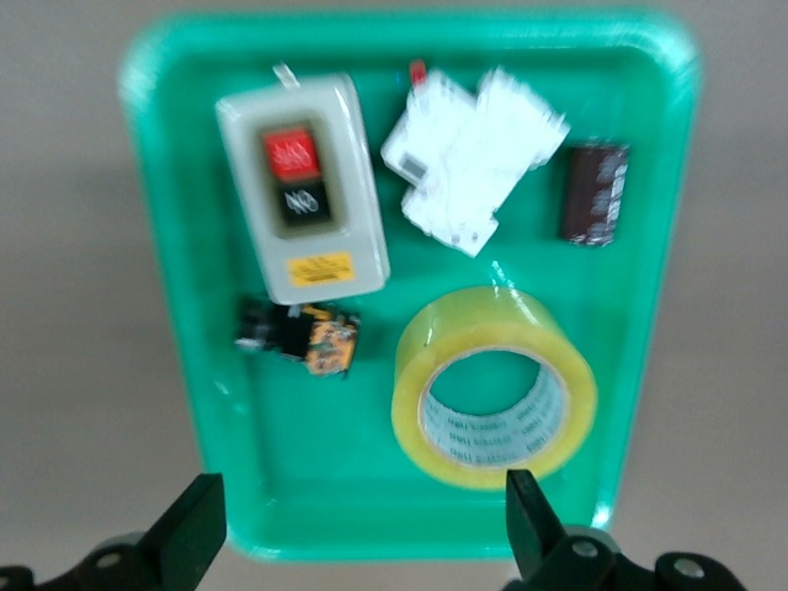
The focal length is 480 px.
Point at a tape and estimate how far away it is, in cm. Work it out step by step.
Pixel: (463, 450)
Endpoints: (494, 287), (494, 488)
Apparent span = 488 - 287 = 201 px
Physical span: about 11.8 cm
Distance from the camera = focal length * physical span / apparent span = 480 * 11.8 / 201 = 28.2 cm
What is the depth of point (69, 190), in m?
0.26
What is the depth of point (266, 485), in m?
0.34
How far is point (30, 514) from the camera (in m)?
0.35
